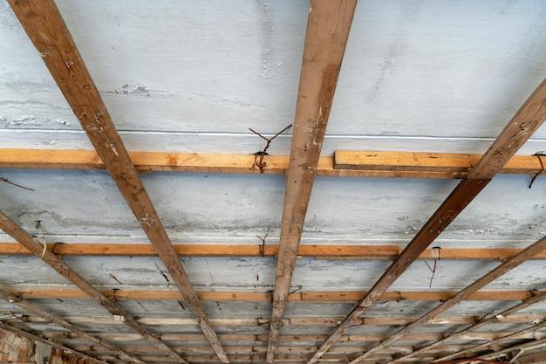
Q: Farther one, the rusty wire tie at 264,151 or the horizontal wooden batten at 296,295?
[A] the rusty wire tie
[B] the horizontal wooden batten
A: B
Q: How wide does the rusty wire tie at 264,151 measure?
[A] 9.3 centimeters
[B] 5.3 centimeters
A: A
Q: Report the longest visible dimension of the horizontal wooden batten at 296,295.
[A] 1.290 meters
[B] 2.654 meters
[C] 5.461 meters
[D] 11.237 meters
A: B
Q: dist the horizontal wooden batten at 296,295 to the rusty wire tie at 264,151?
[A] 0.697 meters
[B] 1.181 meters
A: B
